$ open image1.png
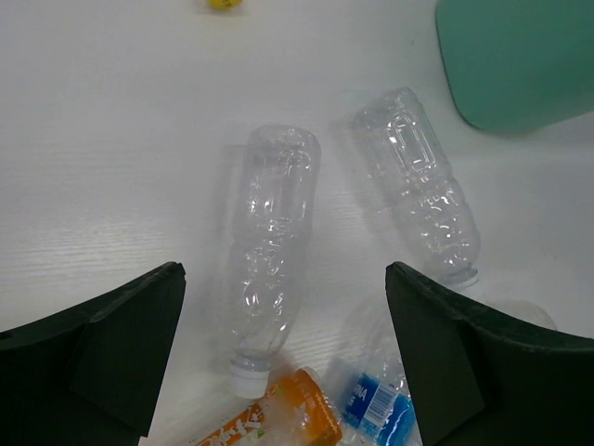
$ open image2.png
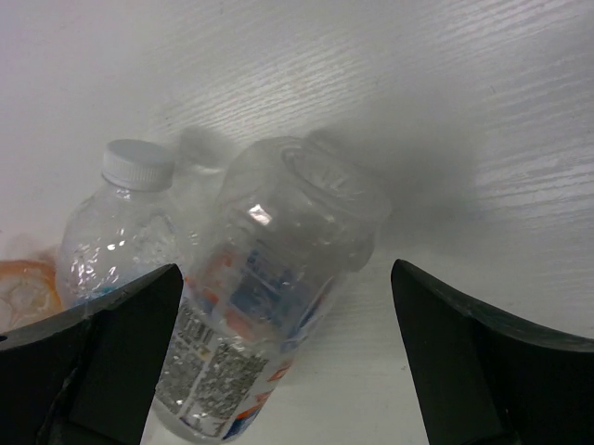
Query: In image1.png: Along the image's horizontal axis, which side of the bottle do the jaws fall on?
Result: left
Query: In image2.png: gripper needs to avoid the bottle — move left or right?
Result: right
